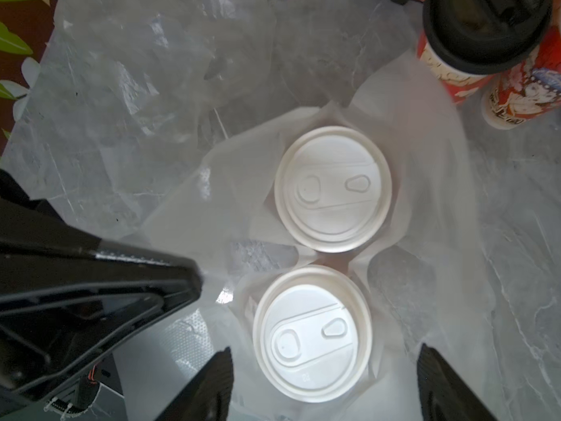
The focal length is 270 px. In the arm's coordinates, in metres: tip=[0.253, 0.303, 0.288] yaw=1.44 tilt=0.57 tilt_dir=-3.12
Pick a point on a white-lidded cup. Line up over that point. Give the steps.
White-lidded cup: at (313, 316)
Going straight down, the gripper lands at: (333, 305)
Error right in the image: about -0.014 m
Error up in the image: about -0.007 m
Image right, in the arm's axes = (cos(yaw), sin(yaw)) = (cos(1.44), sin(1.44)) = (0.130, 0.991)
Image up, in the arm's axes = (-sin(yaw), cos(yaw)) = (-0.991, 0.130)
Move = error right * image right + error up * image up = -0.014 * (0.130, 0.991) + (-0.007) * (-0.991, 0.130) = (0.005, -0.015) m
Goal = tip + move = (0.253, 0.303) + (0.005, -0.015) = (0.258, 0.288) m
Length of the move = sqrt(0.005^2 + (-0.015)^2) = 0.016 m
Lined up before the move (within 0.02 m)? 0.016 < 0.02, so yes
